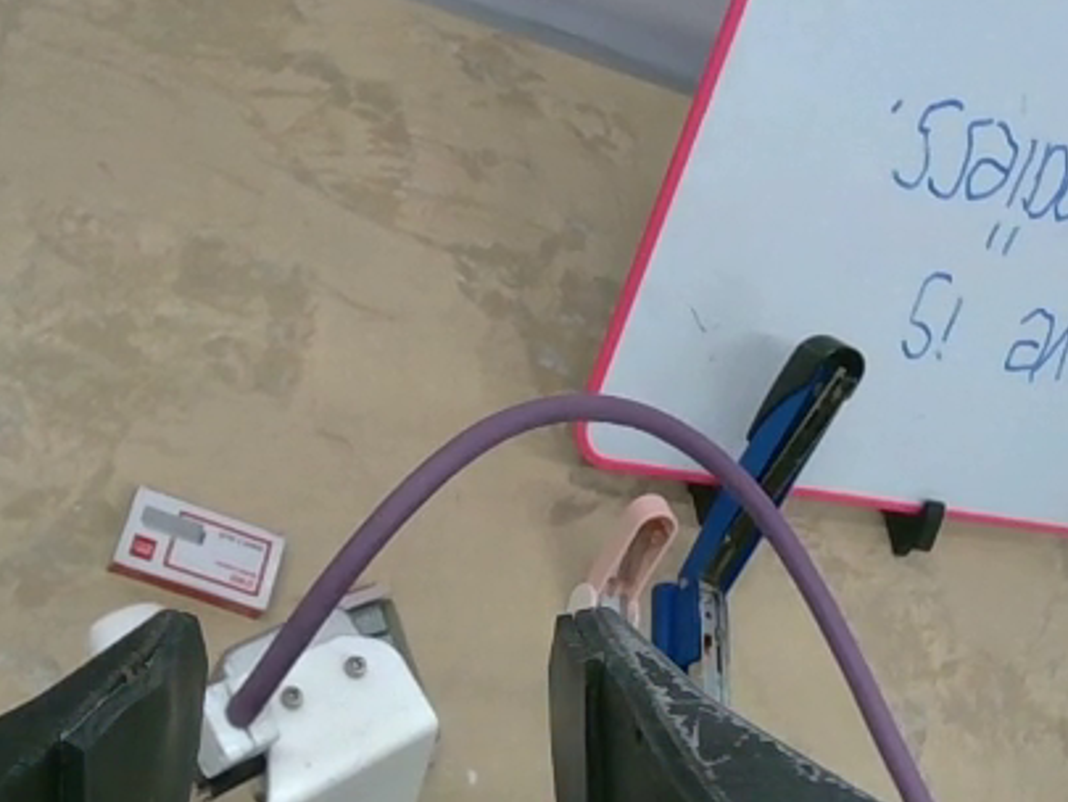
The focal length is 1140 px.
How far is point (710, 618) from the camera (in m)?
0.576
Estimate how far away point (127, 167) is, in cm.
56.9
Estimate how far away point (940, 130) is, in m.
0.554
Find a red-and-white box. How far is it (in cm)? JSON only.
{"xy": [191, 550], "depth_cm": 48.7}
